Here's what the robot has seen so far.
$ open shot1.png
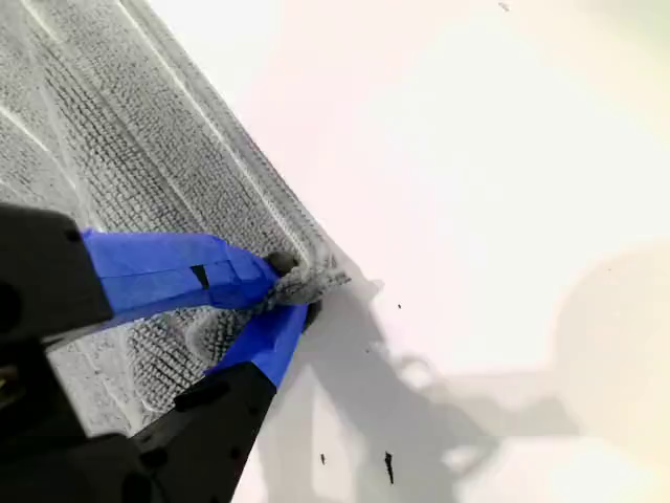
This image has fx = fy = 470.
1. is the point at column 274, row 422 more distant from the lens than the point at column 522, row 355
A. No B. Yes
B
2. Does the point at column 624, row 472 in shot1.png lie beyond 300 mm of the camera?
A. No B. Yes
A
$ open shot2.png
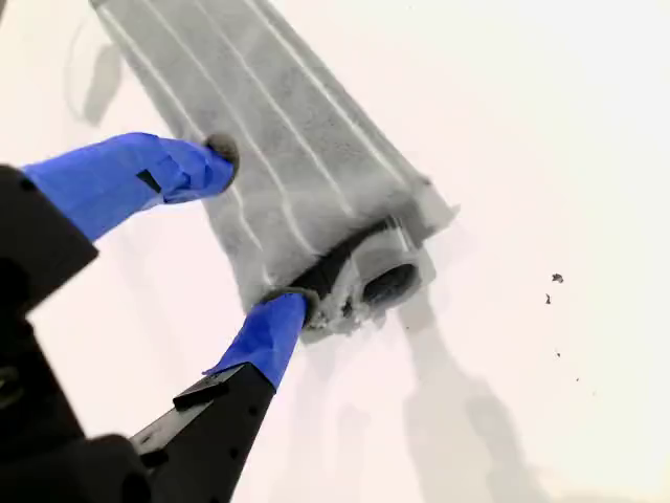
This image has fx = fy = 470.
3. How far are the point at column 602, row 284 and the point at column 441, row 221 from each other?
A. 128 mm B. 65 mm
B
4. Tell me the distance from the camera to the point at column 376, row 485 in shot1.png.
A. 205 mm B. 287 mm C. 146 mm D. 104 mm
C
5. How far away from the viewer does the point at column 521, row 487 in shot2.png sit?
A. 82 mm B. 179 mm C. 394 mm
B
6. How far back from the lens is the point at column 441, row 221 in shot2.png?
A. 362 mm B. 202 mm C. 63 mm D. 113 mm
B
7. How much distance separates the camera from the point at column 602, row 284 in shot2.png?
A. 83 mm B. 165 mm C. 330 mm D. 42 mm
B
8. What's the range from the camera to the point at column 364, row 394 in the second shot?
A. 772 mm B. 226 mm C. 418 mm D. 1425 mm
B
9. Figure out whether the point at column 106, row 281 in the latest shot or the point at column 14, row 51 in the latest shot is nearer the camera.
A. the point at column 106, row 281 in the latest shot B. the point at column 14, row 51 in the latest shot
A
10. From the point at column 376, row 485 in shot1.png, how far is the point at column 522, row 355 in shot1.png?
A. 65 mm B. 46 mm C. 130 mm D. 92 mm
A
